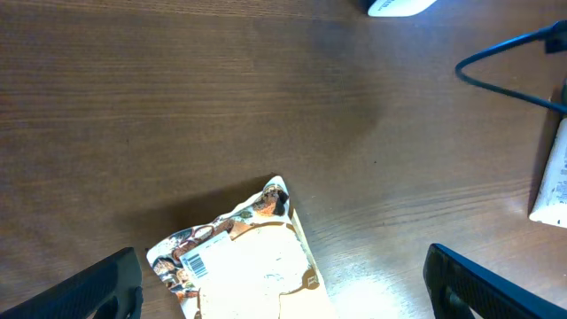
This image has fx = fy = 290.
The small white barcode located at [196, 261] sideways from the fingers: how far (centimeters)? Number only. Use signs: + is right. -8.3
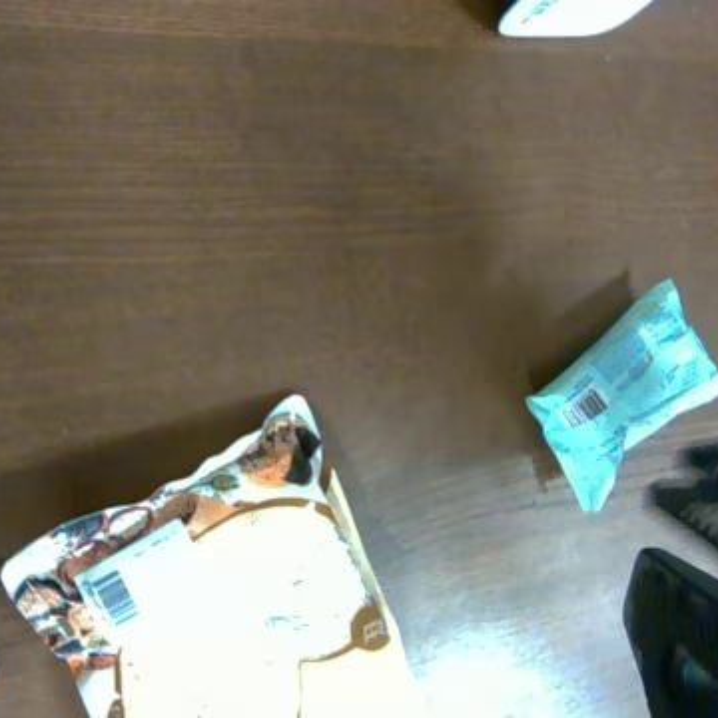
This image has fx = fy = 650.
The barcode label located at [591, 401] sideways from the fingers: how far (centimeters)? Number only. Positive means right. 16.0
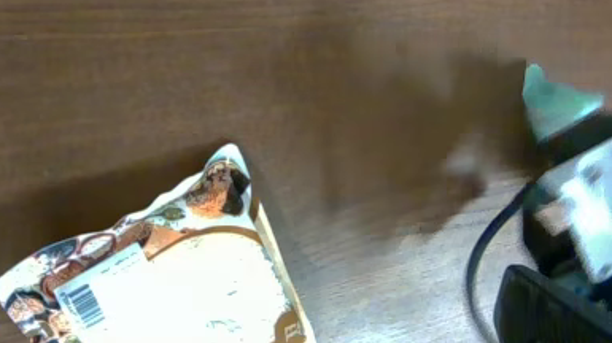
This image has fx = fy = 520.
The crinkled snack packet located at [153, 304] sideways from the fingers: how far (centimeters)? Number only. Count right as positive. -5.1
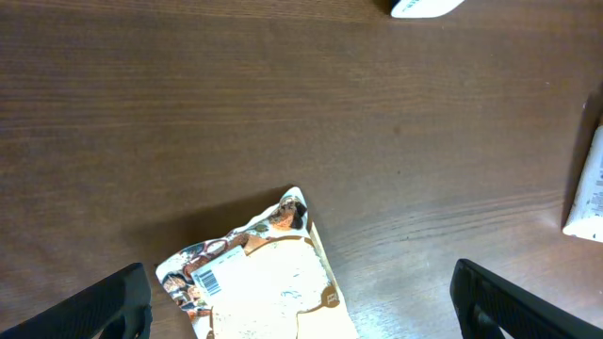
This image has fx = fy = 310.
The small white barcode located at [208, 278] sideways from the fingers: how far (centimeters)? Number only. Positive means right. -8.4
